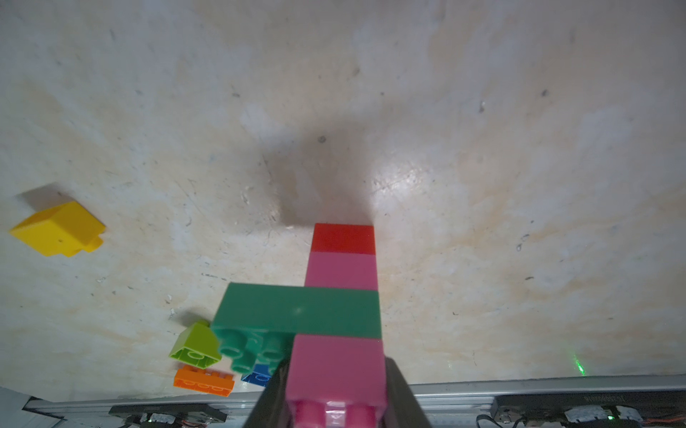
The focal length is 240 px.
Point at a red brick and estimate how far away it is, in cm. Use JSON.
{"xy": [343, 238], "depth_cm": 12.3}
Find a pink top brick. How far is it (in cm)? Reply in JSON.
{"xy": [335, 365], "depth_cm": 7.3}
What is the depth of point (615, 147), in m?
0.11
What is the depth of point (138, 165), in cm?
11.2
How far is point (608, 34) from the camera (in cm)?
8.3
